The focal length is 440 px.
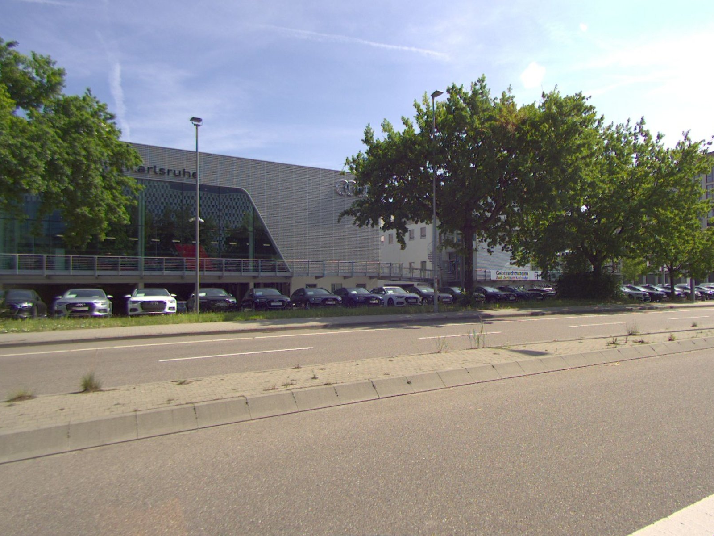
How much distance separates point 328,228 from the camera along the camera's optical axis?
40053mm

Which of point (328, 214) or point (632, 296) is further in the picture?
point (328, 214)

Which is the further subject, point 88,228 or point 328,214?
point 328,214

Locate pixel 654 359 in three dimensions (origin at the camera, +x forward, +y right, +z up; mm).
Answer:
(7194, 5051, -1489)

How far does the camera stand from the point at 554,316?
17.4 m

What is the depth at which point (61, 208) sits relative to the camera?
1630cm

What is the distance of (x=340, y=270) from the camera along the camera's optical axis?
38772 millimetres

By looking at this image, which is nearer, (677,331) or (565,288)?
(677,331)

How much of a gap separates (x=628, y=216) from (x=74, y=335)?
1077 inches

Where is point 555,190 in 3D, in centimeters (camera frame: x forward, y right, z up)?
(2247, 1039, 392)

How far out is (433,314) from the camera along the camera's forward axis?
712 inches

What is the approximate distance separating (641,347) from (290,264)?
30.8 metres

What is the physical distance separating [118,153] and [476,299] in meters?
17.6

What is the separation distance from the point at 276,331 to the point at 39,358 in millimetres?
5907

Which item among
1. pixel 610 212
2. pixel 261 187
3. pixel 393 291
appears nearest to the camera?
pixel 393 291

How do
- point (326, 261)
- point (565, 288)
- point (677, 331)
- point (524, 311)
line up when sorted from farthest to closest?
point (326, 261)
point (565, 288)
point (524, 311)
point (677, 331)

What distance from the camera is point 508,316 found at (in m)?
17.1

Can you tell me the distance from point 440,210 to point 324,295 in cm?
715

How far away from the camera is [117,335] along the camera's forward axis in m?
12.9

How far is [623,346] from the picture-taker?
25.2ft

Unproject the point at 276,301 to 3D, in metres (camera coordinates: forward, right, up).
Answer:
(21.44, -3.85, -1.57)

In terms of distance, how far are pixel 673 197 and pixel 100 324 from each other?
94.3 ft

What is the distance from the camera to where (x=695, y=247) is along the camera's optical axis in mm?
33419
